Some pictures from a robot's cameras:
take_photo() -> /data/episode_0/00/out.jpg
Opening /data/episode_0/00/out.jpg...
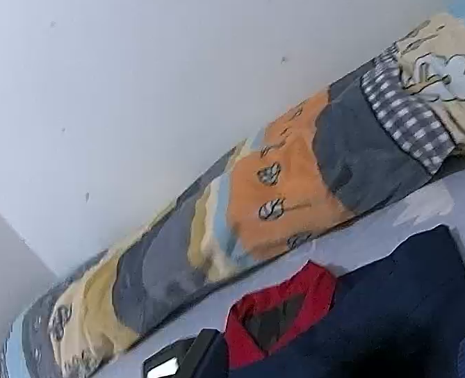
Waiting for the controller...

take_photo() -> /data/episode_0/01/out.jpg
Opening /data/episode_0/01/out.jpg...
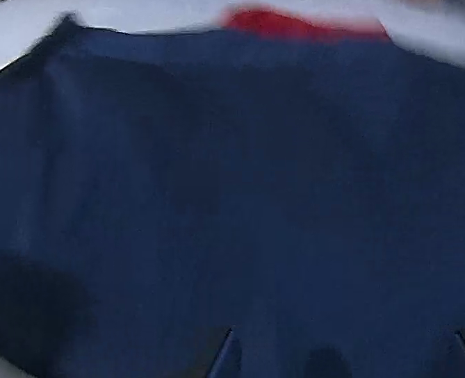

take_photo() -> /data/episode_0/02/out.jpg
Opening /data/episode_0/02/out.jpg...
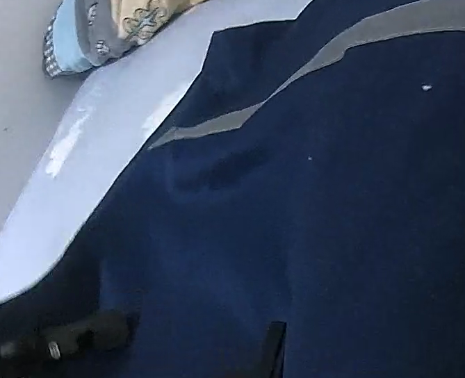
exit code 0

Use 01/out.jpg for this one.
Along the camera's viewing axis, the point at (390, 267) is 19 cm out.
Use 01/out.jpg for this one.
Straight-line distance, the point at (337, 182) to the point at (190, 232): 8 cm.
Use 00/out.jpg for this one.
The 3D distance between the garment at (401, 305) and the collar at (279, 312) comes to 19 cm.
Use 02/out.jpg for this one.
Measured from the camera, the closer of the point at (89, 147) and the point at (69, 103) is the point at (89, 147).
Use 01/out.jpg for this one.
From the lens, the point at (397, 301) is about 18 cm away.
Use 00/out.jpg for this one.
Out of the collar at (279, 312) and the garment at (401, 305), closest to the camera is the garment.
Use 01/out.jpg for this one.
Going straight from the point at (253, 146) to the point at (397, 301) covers 12 cm.
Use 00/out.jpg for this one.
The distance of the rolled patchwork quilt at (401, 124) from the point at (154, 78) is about 80 cm.
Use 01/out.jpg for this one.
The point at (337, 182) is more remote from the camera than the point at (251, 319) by 4 cm.
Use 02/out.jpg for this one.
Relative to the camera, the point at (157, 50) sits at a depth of 67 cm.
